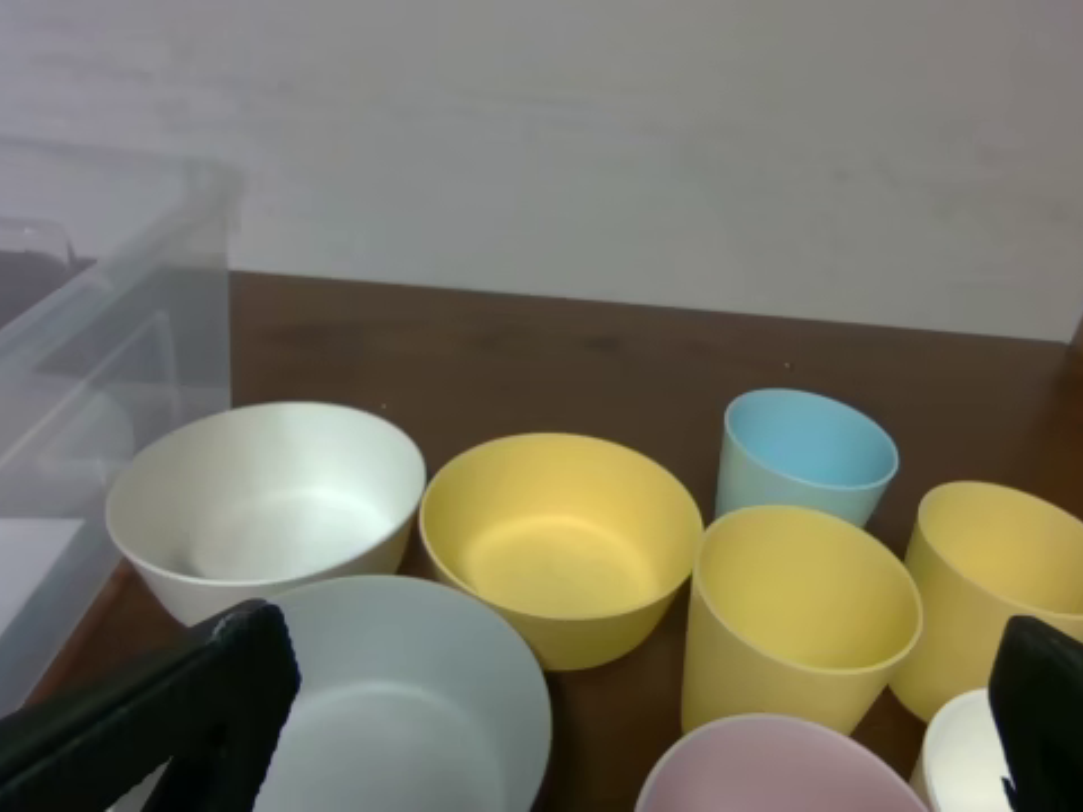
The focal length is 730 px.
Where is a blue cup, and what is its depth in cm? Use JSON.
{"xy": [811, 454], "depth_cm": 35.3}
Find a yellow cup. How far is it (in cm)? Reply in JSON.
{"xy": [806, 619], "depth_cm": 28.3}
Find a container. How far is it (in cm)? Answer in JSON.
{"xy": [68, 235], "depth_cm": 35.5}
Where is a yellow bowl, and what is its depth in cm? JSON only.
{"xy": [560, 522], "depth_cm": 36.7}
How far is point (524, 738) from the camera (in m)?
0.24
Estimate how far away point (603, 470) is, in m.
0.36
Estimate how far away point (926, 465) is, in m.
0.47
